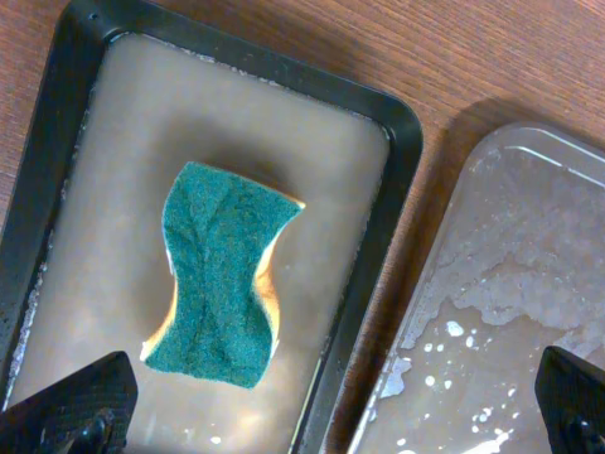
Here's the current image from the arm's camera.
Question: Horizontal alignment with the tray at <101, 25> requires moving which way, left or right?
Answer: Left!

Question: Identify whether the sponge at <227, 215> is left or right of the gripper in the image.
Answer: Left, as far as I can tell.

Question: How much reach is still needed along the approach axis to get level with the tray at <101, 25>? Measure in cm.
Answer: 16.3cm more.

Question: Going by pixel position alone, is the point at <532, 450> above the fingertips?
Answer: No.

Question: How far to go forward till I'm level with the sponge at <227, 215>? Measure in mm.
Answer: 129mm in the pointing direction.

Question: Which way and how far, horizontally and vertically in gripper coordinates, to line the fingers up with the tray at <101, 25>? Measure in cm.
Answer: Move 12.2cm to the left and 7.4cm up.

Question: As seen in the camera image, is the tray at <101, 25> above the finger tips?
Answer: Yes.

